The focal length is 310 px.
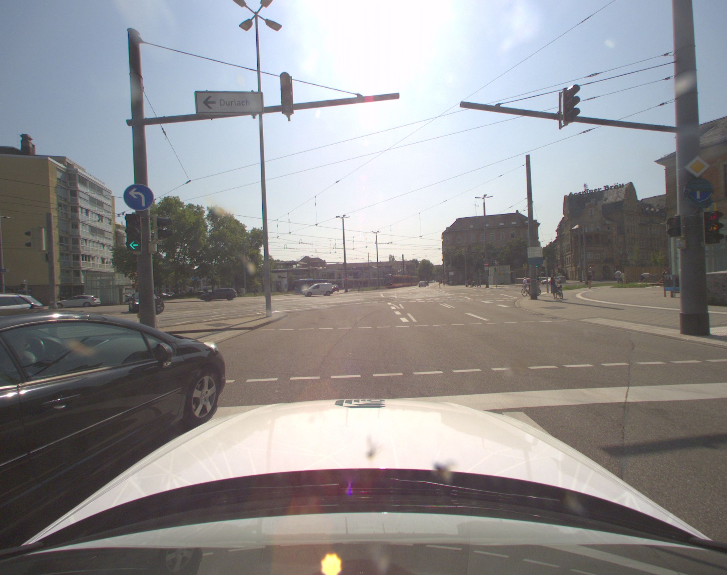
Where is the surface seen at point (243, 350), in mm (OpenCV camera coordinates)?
(-2884, 1493, 7246)

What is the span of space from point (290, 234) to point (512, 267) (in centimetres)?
6996

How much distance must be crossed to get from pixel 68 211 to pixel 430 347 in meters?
68.4

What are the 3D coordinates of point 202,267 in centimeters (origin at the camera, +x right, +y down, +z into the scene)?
(-3343, -403, 6208)

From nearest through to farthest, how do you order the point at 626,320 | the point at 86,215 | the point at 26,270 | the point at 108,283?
the point at 626,320
the point at 108,283
the point at 26,270
the point at 86,215

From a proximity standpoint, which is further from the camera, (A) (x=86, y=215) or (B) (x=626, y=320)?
(A) (x=86, y=215)

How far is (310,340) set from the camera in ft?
27.8

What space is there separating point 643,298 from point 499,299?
7971 millimetres

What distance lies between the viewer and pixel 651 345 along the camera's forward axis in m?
7.20

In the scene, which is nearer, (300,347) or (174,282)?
(300,347)

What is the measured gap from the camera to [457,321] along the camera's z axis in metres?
12.1

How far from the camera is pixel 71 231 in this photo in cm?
5030

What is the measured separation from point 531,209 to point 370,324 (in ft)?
56.7

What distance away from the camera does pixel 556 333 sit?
355 inches

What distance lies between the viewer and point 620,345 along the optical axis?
7235 mm

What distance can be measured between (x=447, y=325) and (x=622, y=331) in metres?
5.03

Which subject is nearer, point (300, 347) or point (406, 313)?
point (300, 347)

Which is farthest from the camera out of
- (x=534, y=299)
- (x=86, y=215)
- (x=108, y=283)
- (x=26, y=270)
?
(x=86, y=215)

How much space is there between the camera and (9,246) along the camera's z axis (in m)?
44.3

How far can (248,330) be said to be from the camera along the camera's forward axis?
10377 mm

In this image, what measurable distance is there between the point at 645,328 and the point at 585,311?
16.7ft

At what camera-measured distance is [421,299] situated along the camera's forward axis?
83.9 ft

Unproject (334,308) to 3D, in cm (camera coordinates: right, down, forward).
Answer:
(-189, 129, 1945)
